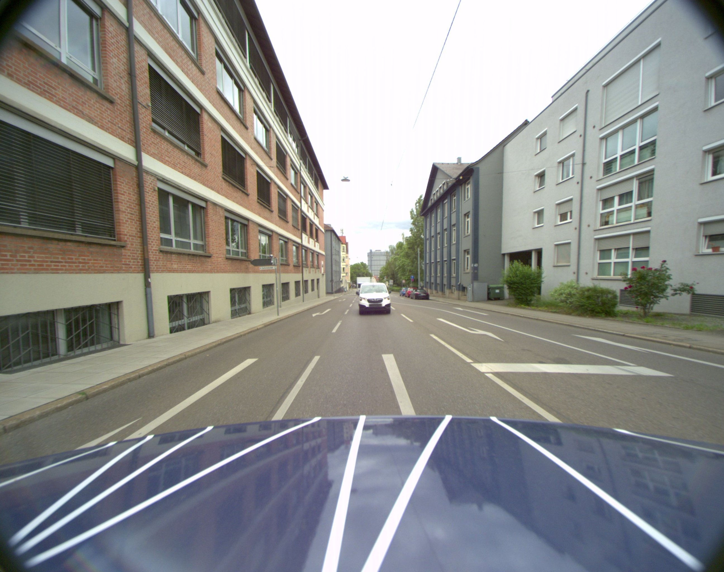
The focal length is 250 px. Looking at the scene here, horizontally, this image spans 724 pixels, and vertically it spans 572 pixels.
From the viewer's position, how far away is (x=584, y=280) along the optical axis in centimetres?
1503

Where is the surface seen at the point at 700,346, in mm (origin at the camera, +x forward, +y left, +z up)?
(6821, -9032, -1544)

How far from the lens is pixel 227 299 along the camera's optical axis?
1188 centimetres

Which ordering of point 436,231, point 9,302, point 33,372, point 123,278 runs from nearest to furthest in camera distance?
point 9,302 → point 33,372 → point 123,278 → point 436,231

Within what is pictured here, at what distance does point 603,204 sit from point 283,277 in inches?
827

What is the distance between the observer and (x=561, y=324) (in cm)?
1078

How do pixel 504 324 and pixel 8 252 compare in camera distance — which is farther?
pixel 504 324

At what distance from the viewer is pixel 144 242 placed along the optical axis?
750 cm

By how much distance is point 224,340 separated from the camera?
8191 millimetres

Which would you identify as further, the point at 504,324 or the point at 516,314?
the point at 516,314

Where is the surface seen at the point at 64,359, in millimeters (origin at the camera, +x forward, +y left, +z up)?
(5590, 6571, -1559)

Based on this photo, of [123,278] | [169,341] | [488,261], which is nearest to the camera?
[123,278]

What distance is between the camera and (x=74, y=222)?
5.76 metres

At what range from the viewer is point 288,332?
10.0 m

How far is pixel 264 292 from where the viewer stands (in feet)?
55.7

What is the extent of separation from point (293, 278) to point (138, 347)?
1643 centimetres

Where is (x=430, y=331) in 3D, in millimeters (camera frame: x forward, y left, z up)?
(8932, -2359, -1514)

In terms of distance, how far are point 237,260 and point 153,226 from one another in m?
4.99

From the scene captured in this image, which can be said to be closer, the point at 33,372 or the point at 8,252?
the point at 8,252

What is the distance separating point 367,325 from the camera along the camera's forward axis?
35.4ft

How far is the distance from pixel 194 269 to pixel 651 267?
770 inches

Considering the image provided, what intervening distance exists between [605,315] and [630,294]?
1.25 meters

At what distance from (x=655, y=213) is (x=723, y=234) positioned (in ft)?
7.95
